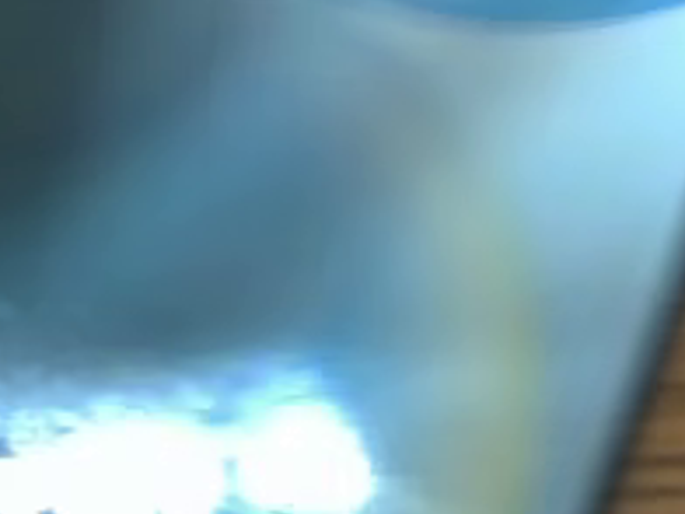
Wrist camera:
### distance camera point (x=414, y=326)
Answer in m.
0.101 m

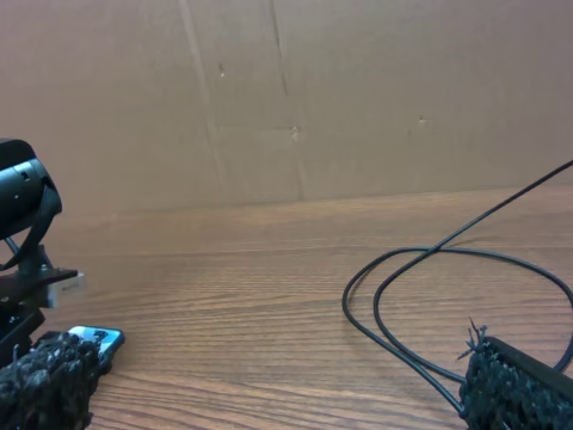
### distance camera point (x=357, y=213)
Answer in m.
0.578 m

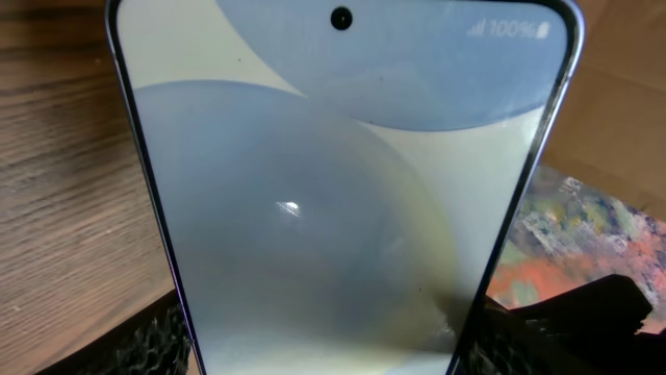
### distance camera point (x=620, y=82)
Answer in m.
0.609 m

